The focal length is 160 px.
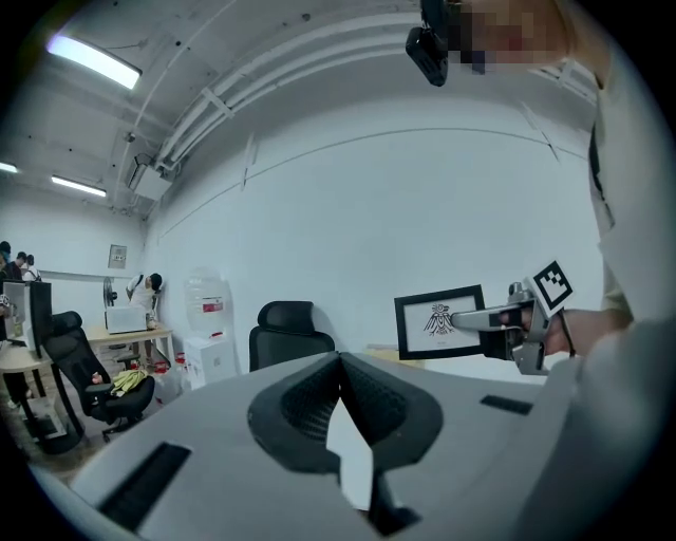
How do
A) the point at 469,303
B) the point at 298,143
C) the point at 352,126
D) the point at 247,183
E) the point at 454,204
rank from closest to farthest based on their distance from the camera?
the point at 469,303 → the point at 454,204 → the point at 352,126 → the point at 298,143 → the point at 247,183

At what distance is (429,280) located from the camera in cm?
68.2

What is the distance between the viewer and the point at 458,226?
2.126 feet

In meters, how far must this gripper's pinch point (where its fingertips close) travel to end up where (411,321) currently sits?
0.206

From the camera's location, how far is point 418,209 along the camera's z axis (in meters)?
0.717

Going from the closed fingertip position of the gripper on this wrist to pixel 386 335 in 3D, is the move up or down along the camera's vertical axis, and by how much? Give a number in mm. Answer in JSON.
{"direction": "down", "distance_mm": 261}

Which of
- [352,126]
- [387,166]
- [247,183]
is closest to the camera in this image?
[387,166]

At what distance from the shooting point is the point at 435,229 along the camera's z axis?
0.686 metres

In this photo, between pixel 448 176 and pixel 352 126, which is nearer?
pixel 448 176

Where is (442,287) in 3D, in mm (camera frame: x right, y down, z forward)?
(482, 79, 660)

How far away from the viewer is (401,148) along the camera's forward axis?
75.9cm

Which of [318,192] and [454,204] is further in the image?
[318,192]

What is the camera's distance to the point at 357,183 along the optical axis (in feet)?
2.735

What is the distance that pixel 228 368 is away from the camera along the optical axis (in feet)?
3.186

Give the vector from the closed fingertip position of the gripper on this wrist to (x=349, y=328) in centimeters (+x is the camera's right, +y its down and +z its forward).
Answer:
(4.9, 24.0, 67.9)

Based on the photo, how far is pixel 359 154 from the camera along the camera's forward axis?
843 millimetres

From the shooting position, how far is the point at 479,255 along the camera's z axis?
60.7 cm

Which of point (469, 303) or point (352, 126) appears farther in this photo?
point (352, 126)

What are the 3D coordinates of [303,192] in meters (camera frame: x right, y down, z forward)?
(-0.219, -0.501, 0.949)

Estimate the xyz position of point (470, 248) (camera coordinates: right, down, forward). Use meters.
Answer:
(0.627, -0.105, 0.624)

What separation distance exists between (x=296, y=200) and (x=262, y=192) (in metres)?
0.354

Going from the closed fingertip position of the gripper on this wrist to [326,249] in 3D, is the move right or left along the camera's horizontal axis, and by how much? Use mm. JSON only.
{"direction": "left", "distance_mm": 68}

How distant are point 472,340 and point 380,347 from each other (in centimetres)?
55.2

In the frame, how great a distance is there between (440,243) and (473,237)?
0.569 ft

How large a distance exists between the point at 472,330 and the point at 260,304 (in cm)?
109.0

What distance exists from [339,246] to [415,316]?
2.060ft

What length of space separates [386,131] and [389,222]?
64.0 cm
